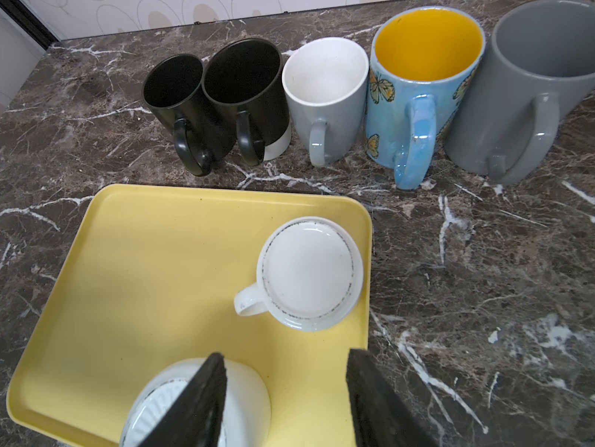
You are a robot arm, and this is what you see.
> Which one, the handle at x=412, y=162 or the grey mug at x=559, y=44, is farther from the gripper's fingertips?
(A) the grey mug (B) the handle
A
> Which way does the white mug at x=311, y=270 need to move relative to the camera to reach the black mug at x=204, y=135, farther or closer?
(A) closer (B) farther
B
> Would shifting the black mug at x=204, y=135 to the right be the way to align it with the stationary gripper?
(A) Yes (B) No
A
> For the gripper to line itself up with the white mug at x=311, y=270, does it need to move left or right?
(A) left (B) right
B
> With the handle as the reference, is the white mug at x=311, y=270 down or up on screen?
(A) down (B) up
A
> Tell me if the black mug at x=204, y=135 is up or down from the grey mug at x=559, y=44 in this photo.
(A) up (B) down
B
